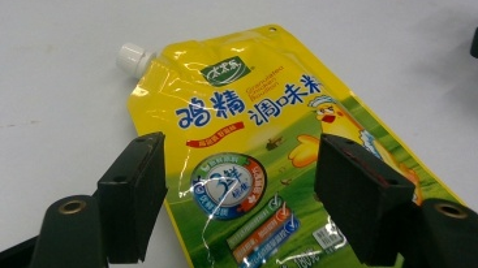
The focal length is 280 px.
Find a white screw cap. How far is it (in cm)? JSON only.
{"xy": [133, 59], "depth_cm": 19.3}
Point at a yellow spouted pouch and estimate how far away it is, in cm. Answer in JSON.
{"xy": [241, 96], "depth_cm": 19.2}
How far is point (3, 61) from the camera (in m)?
0.211
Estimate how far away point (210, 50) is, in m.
0.215
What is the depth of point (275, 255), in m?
0.123
